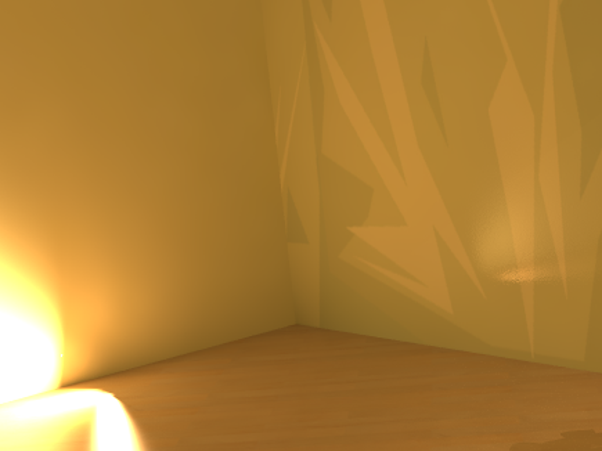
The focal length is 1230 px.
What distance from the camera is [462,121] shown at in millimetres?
3343

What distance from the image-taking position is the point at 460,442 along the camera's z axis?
2.67 meters

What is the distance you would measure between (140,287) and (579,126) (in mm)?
1405

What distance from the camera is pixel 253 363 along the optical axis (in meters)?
3.59

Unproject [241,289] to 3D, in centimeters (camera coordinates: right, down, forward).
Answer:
(-19, 21, 393)

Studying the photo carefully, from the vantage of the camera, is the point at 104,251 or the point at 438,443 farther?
the point at 104,251

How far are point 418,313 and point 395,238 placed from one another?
0.23 metres

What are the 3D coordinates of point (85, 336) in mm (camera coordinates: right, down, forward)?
(-635, 328, 3585)

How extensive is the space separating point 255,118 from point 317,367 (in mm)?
907

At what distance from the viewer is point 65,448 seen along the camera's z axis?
292cm

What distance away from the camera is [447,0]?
10.9 ft

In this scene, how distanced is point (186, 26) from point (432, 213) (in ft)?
3.16

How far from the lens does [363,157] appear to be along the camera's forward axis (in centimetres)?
368

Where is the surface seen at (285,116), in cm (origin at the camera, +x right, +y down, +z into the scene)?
(-5, -34, 394)

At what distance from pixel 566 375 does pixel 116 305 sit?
134cm

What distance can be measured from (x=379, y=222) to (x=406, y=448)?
1.12m

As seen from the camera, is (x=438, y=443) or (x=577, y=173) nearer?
(x=438, y=443)

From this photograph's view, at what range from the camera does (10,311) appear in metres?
3.43

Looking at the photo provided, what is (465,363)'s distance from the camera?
11.0 ft

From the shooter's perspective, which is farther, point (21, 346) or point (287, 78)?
point (287, 78)

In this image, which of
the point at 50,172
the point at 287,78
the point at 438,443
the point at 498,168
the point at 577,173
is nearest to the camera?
the point at 438,443

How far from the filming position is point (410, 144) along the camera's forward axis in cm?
352

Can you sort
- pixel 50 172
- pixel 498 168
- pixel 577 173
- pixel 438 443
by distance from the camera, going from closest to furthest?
pixel 438 443, pixel 577 173, pixel 498 168, pixel 50 172
